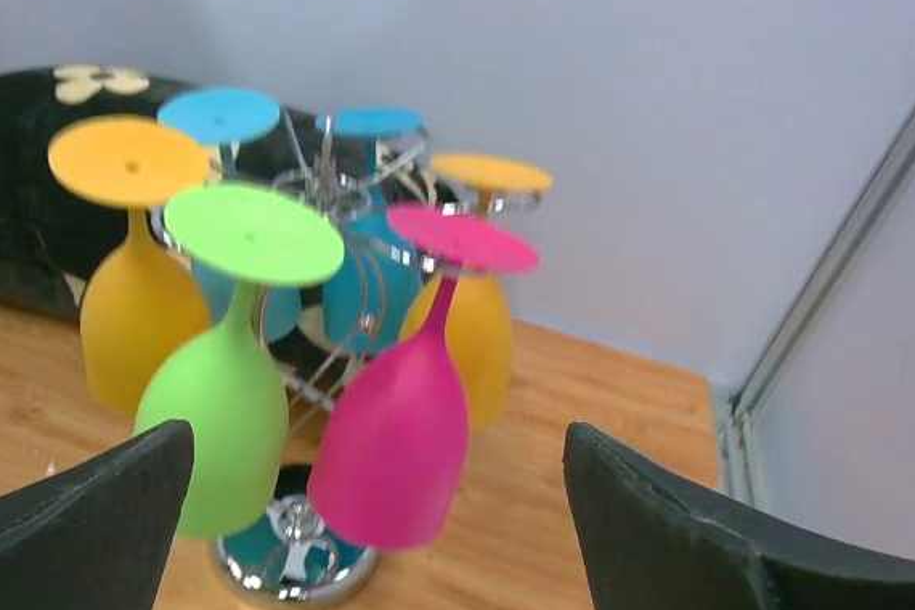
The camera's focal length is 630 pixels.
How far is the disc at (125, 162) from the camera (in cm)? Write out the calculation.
Physical size ≈ 7.5 cm
Edge pixels: (48, 162), (207, 162)
Size in the image = 207 - 48 = 159 px
Distance = focal length * physical size / size in the image = 630 * 7.5 / 159 = 29.7 cm
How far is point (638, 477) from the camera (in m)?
0.108
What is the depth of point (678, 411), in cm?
76.8
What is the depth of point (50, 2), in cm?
85.3
